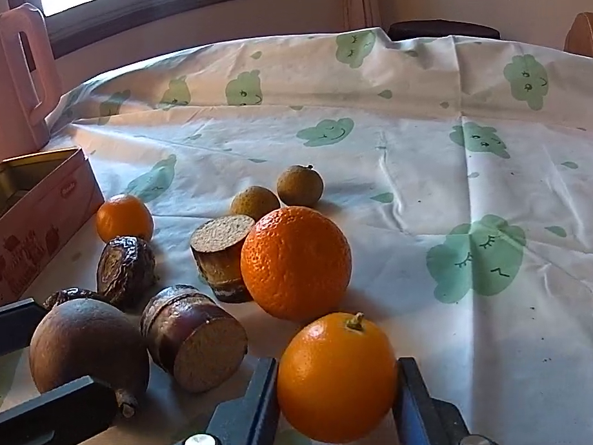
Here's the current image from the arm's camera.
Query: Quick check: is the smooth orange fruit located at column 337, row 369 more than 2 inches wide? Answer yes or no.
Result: No.
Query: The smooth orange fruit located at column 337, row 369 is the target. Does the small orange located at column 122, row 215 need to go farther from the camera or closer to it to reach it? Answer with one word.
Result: closer
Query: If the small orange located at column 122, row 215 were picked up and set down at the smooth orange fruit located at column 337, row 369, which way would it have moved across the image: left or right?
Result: right
